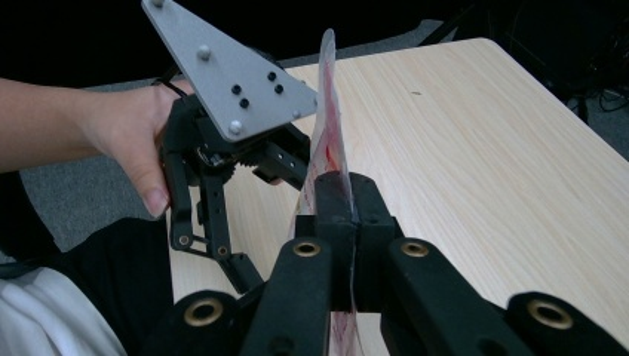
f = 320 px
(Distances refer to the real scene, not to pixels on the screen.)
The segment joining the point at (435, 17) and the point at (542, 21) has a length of 41.8 cm.
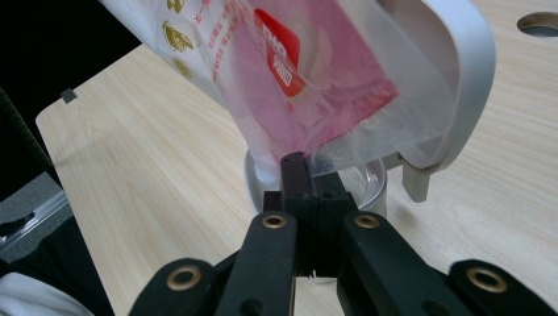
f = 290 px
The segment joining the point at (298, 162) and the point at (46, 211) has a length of 151.2 cm.
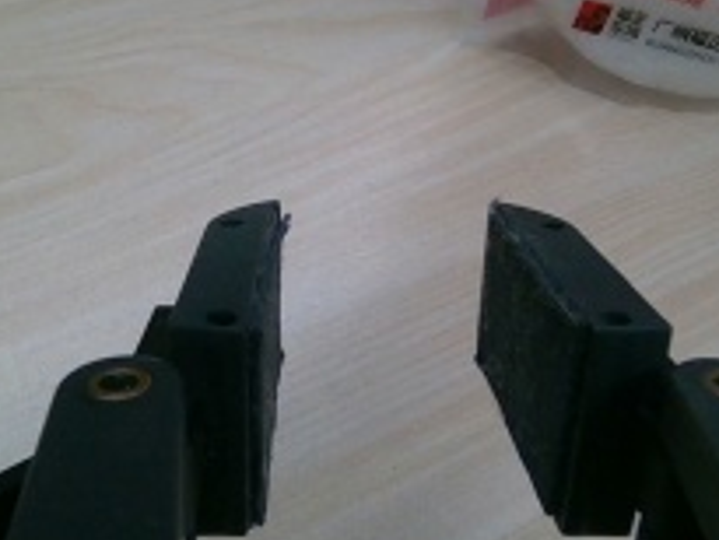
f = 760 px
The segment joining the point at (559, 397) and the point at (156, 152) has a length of 13.5 cm.
